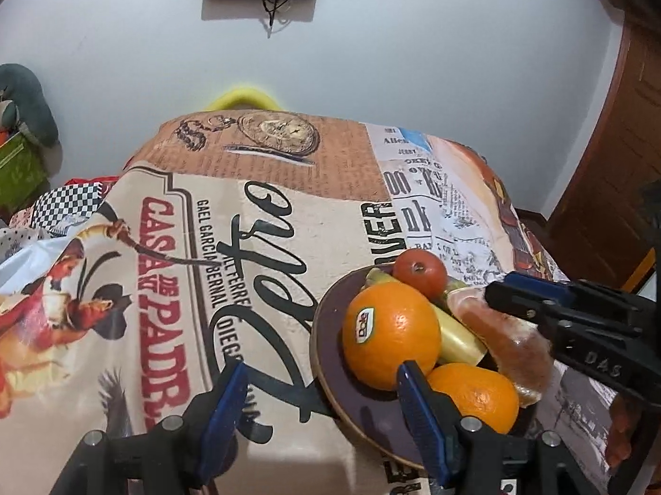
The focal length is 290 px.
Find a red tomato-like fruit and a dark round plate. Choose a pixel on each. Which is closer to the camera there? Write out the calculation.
Red tomato-like fruit: pixel (418, 269), depth ≈ 23.2 cm
Dark round plate: pixel (365, 410), depth ≈ 16.5 cm
Compare the depths: 16.5 < 23.2
Closer to the camera: dark round plate
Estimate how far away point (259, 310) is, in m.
0.22
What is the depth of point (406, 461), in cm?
13.8
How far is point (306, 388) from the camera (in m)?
0.18
